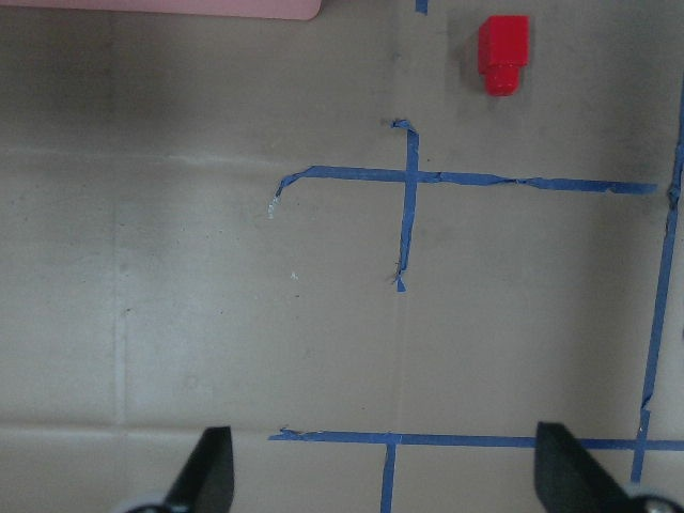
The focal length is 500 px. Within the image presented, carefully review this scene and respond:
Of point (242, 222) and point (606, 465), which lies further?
point (606, 465)

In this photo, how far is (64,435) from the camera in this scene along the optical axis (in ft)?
1.473

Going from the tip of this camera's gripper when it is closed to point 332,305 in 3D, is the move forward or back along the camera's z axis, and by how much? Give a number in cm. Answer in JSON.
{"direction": "forward", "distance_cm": 28.3}

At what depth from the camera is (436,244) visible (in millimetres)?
439

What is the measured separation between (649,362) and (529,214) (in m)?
0.184

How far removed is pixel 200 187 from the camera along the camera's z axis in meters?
0.425

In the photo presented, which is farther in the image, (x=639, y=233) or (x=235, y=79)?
(x=639, y=233)

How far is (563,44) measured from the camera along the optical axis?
421 millimetres

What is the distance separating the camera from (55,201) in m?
0.421

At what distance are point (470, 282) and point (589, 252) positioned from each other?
11.0 cm

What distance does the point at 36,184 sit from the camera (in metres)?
0.419

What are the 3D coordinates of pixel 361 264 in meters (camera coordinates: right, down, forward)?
(0.015, 0.007, 0.439)

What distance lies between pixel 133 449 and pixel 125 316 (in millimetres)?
124

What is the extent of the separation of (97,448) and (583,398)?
1.477 feet

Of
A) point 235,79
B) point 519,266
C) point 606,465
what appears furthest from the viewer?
point 606,465

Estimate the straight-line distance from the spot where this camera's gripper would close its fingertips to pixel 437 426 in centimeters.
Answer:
32.7

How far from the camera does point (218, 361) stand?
0.446 meters

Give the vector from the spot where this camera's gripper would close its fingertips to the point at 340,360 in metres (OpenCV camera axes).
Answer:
(-0.015, 0.037, 0.290)

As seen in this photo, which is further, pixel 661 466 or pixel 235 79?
pixel 661 466

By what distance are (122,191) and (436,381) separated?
323 mm

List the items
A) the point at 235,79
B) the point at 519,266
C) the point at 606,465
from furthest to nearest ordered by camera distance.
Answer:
the point at 606,465
the point at 519,266
the point at 235,79

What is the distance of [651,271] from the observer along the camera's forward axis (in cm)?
45.0

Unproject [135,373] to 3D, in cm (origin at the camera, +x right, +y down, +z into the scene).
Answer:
(-18.7, 10.5, 44.4)

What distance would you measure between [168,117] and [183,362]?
214mm

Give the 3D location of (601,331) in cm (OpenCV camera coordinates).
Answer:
(23.6, 6.9, 45.6)

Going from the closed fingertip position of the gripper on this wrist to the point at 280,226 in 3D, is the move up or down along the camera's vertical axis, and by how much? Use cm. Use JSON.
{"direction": "up", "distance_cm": 8.4}

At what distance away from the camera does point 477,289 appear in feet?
1.464
